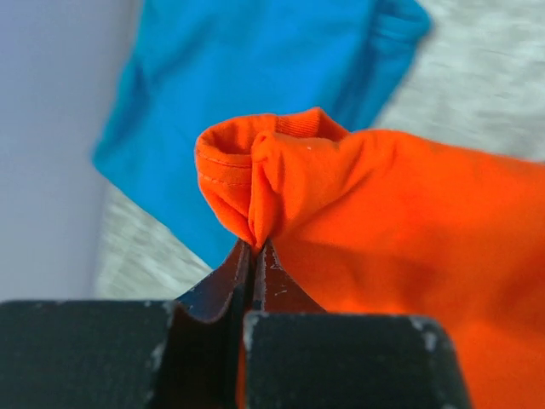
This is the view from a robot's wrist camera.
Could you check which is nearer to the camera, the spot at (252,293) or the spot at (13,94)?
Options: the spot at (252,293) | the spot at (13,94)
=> the spot at (252,293)
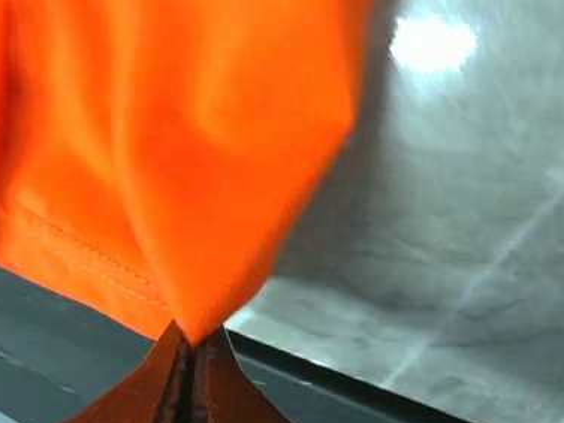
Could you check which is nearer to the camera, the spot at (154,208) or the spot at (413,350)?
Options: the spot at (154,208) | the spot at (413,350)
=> the spot at (154,208)
